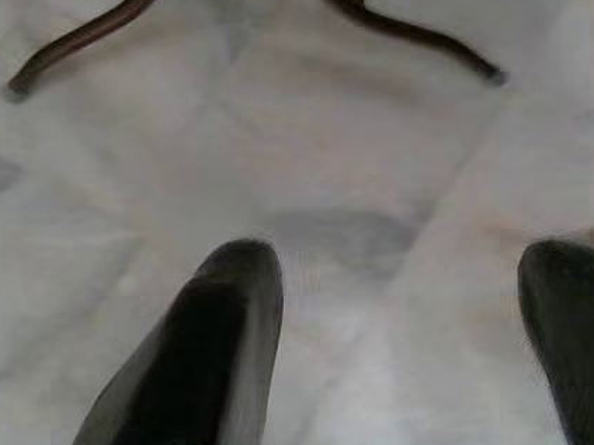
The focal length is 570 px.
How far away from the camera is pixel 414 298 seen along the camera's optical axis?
683 mm

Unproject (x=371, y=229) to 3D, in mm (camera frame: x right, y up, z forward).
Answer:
(95, -10, 717)

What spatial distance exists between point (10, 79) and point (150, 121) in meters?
0.215

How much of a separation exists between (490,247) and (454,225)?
53mm

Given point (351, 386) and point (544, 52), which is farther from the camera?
point (544, 52)

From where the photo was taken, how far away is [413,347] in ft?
2.178

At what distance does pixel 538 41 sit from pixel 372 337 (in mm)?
489

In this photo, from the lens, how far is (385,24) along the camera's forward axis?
2.213 ft

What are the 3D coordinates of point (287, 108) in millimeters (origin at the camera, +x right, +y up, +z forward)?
(-12, 156, 789)

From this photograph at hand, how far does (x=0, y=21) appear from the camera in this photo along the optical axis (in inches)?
33.03

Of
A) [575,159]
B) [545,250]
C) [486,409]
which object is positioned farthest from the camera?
[575,159]

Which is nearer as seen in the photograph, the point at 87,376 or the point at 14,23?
the point at 87,376

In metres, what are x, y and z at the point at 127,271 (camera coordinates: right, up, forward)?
(-0.203, -0.060, 0.696)

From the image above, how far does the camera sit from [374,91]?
793mm

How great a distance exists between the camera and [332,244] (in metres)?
0.708

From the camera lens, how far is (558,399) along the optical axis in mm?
88

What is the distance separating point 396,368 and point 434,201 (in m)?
0.221

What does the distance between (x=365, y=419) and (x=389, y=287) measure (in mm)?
155

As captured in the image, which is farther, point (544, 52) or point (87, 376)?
point (544, 52)

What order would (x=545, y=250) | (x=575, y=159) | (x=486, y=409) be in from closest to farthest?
(x=545, y=250) → (x=486, y=409) → (x=575, y=159)

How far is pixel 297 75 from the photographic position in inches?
31.66

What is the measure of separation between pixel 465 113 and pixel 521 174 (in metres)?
0.114

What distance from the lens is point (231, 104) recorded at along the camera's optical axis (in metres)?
0.793
